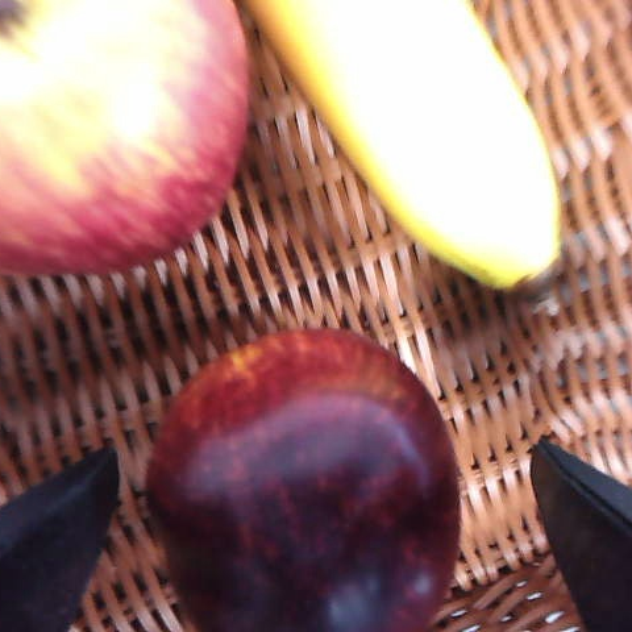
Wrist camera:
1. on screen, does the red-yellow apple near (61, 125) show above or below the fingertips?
Above.
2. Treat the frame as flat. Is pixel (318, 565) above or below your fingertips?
Below.
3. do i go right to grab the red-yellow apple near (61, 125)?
Nope.
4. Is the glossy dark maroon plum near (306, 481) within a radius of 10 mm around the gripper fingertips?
Nope.
